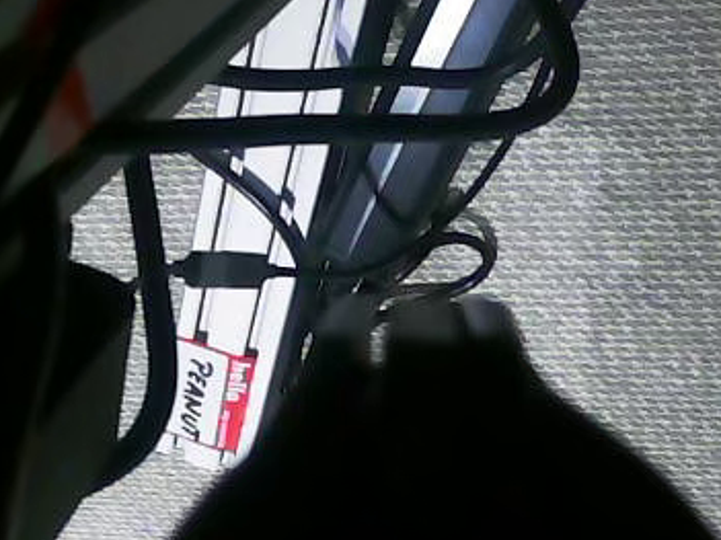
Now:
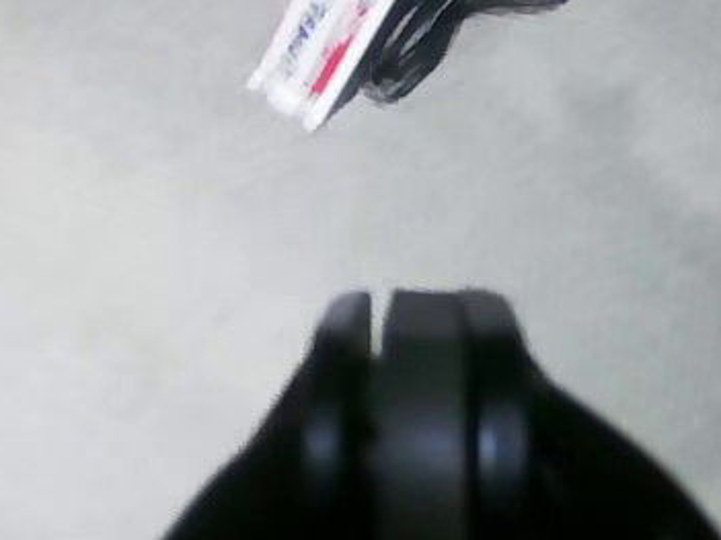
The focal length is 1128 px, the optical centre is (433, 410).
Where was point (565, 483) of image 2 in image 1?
on the gripper
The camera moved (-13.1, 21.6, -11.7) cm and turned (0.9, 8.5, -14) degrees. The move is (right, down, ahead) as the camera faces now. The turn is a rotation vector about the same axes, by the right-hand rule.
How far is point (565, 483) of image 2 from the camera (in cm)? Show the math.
Match in image 1: it moves with the camera, so can't triangulate
Depth: about 8.8 cm
